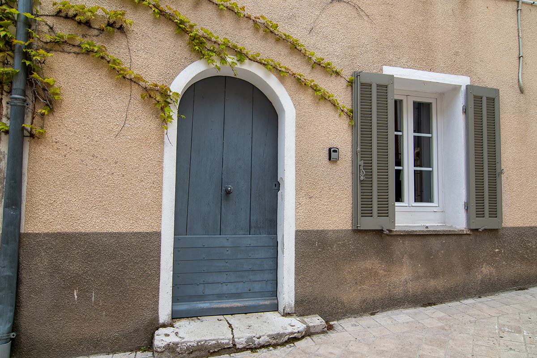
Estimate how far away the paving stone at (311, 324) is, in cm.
295.5
